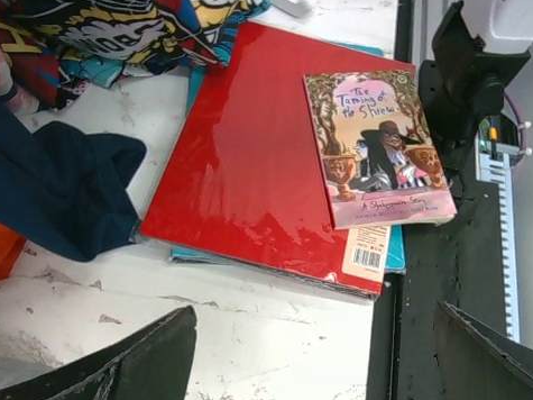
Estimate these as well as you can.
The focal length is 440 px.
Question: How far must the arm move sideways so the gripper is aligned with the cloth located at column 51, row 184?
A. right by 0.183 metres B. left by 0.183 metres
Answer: B. left by 0.183 metres

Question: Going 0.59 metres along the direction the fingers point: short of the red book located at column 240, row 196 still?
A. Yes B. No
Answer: B. No

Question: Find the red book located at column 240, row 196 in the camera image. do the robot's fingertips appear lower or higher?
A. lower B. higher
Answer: A. lower

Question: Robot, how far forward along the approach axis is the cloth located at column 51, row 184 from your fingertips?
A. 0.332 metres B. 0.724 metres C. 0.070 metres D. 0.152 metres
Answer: D. 0.152 metres

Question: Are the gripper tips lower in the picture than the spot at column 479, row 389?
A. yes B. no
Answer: B. no

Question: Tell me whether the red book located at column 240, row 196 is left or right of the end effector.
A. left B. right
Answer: A. left

